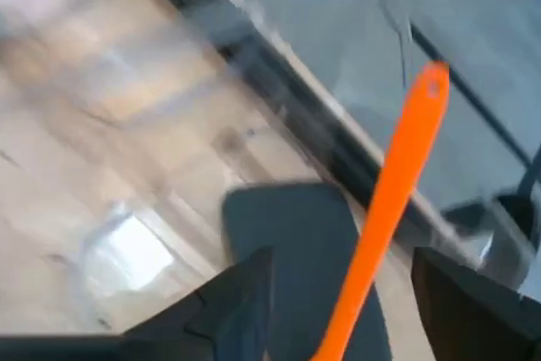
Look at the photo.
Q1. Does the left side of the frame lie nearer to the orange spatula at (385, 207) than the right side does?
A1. no

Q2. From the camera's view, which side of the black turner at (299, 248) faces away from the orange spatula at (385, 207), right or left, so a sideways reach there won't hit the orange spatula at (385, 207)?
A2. left

